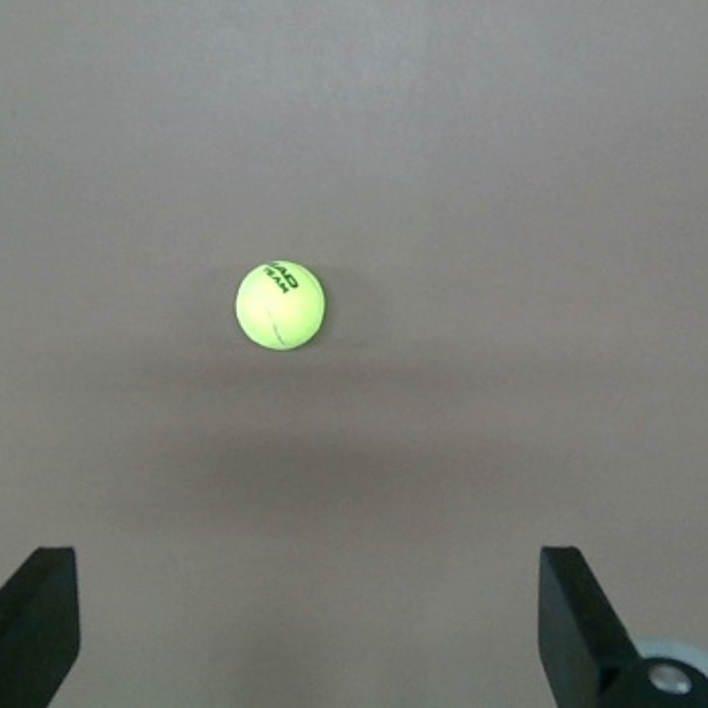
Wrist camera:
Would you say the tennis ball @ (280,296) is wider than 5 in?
No.

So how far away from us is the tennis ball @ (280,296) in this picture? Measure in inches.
Approximately 22.2 in.

